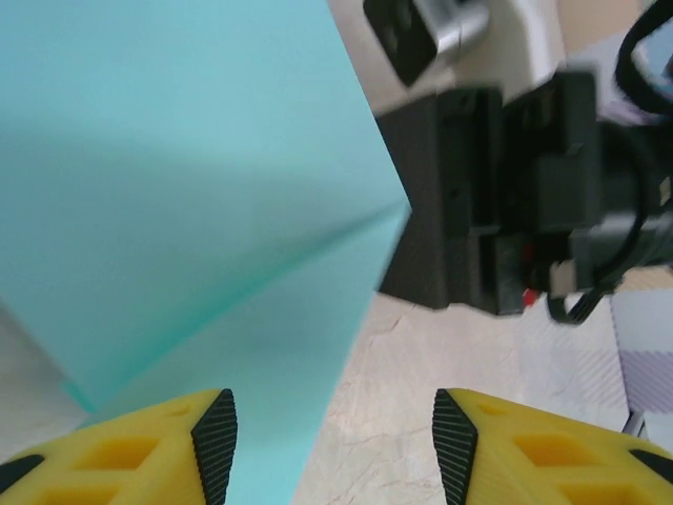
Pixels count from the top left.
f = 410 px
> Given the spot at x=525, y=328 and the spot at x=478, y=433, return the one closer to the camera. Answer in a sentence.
The spot at x=478, y=433 is nearer the lens.
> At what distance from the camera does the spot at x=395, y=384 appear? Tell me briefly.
Close to 0.219 m.
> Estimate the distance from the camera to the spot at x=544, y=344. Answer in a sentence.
That's 0.366 m.
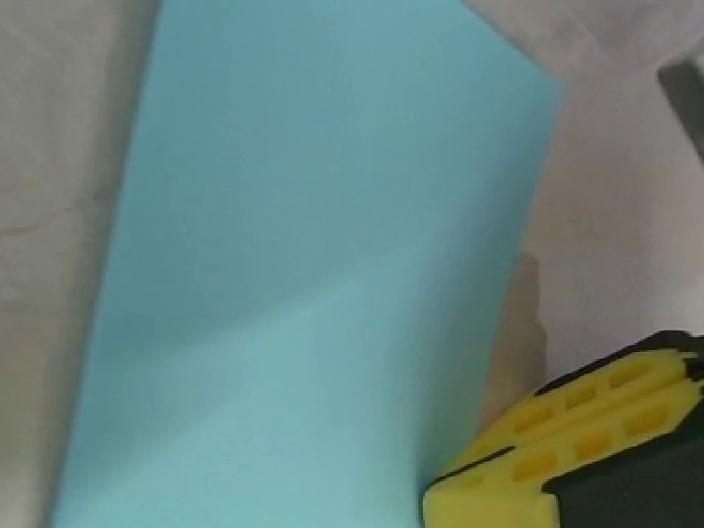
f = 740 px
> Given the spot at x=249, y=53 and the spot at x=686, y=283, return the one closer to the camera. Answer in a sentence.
The spot at x=249, y=53 is nearer the lens.
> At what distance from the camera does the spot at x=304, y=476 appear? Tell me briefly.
Close to 0.137 m.
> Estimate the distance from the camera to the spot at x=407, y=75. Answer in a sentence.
That's 0.143 m.
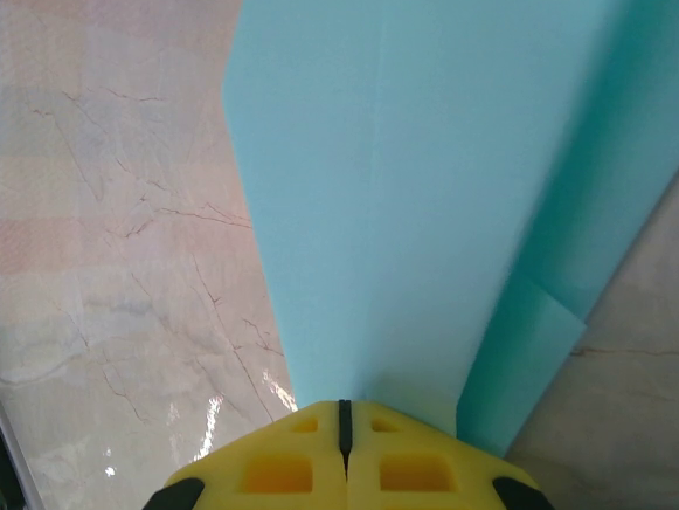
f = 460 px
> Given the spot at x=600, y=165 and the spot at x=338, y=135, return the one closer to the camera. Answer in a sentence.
The spot at x=600, y=165 is nearer the lens.
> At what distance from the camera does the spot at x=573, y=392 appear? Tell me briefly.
Close to 0.067 m.
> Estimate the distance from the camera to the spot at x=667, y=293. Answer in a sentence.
That's 0.058 m.
